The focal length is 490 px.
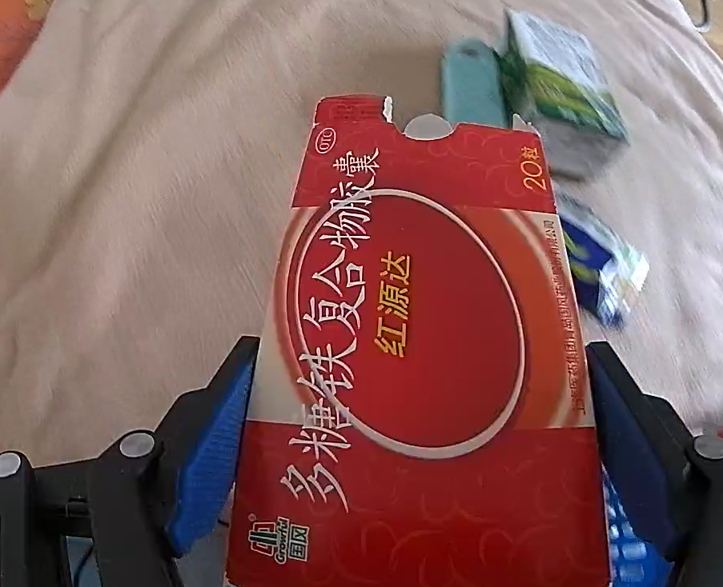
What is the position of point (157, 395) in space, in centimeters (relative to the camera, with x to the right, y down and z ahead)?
(-8.8, 4.6, 19.8)

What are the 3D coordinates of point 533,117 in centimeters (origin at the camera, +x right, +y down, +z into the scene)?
(8.9, -9.1, 23.3)

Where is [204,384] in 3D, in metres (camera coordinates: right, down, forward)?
(-0.068, 0.040, 0.204)

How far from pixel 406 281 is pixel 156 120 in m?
0.196

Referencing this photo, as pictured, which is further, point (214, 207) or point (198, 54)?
point (198, 54)

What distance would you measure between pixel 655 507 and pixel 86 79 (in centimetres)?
32.4

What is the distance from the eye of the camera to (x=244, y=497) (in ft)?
0.304

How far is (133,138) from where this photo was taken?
0.764 ft

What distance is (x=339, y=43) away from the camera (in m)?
0.288

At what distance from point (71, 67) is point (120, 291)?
0.161m

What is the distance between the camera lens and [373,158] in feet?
0.460

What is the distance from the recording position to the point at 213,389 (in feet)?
0.321

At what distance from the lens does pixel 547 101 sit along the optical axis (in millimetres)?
233

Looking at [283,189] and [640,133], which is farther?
[640,133]

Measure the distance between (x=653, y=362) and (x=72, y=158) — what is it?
1.096ft

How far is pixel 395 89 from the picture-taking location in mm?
280

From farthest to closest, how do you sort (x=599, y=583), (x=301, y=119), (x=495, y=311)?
(x=301, y=119), (x=495, y=311), (x=599, y=583)

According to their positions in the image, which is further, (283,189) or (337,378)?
(283,189)

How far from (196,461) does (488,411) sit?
58 millimetres

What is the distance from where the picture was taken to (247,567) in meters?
0.086

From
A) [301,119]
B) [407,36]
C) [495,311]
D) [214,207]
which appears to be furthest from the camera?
[407,36]

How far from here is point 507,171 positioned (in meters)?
0.135

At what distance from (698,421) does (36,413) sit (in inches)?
13.82
